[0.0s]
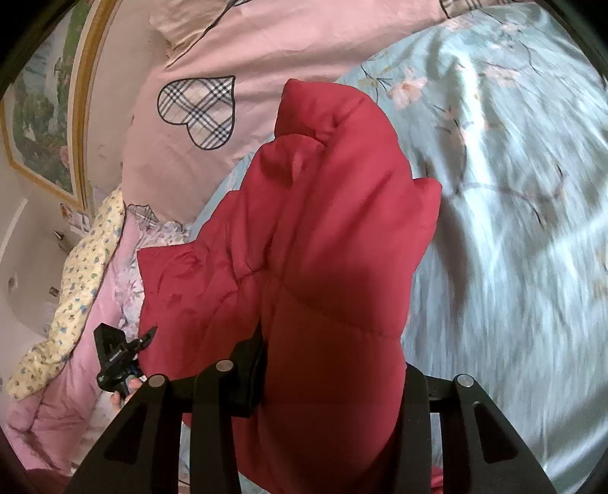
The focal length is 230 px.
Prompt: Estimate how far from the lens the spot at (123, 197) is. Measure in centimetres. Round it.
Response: 67 cm

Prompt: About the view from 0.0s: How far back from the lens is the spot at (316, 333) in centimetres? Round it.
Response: 8 cm

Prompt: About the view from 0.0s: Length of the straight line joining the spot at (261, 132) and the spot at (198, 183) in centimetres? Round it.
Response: 25 cm

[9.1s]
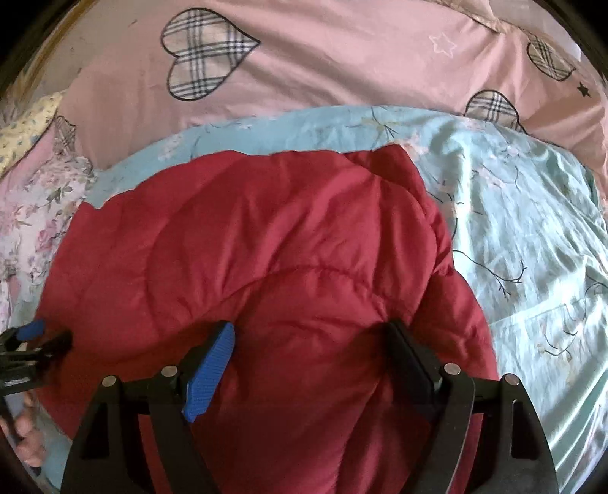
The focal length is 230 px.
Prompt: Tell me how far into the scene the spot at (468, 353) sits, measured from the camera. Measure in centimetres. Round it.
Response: 8 cm

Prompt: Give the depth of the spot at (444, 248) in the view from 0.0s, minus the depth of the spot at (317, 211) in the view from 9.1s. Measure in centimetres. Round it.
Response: 3 cm

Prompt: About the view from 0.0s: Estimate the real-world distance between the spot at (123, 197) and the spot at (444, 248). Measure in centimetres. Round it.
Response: 100 cm

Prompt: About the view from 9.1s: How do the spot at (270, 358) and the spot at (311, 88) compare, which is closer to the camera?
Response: The spot at (270, 358)

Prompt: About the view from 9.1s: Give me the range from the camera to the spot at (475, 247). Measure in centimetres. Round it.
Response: 19 cm

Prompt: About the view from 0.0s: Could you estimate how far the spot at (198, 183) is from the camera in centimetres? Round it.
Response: 57 cm

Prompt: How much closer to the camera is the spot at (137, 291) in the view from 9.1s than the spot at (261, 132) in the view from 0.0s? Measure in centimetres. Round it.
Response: 32 cm

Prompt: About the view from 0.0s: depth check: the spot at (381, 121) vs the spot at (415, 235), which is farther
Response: The spot at (381, 121)

